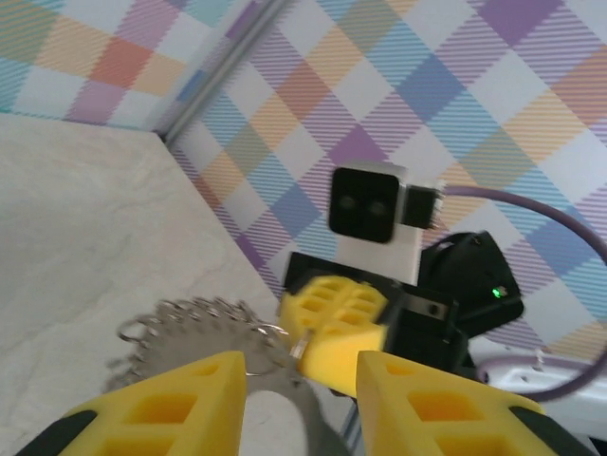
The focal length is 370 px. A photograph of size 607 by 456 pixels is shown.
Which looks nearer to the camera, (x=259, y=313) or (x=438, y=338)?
(x=438, y=338)

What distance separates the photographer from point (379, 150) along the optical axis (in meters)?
0.72

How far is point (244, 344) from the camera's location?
5.65 inches

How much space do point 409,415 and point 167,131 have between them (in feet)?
2.98

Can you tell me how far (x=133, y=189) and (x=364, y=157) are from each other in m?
0.43

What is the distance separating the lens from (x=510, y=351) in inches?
13.07

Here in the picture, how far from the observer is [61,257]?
0.47 metres

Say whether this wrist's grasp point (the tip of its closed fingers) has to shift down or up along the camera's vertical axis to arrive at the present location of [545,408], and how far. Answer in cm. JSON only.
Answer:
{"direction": "down", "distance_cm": 11.3}

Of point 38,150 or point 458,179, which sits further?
point 458,179

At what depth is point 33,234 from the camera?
1.505 ft

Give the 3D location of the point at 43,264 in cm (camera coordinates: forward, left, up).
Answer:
(44.2, 30.5, -4.2)

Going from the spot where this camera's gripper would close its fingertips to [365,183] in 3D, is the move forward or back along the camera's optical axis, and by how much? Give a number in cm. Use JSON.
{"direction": "forward", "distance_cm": 11.4}

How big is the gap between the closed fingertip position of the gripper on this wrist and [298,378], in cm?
5.8

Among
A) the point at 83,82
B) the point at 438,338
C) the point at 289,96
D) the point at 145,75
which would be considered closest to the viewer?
the point at 438,338

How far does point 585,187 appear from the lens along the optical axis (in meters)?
0.60

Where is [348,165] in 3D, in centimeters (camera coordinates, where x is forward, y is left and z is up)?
(21.1, -2.9, 3.6)

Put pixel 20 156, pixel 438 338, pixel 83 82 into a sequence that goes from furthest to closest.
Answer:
1. pixel 83 82
2. pixel 20 156
3. pixel 438 338

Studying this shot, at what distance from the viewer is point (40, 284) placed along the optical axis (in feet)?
1.39

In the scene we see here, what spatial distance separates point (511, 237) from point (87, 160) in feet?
2.42

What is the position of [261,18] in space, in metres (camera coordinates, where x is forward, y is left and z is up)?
(0.747, 0.074, 0.425)

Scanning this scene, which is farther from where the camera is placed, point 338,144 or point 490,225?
point 338,144

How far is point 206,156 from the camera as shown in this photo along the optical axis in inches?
34.39

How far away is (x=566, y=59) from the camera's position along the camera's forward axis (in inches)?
23.21

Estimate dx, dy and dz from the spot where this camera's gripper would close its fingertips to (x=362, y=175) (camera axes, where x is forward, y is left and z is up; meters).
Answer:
(0.113, -0.035, 0.065)

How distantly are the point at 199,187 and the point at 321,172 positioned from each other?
1.018 feet

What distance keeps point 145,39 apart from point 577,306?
2.849ft
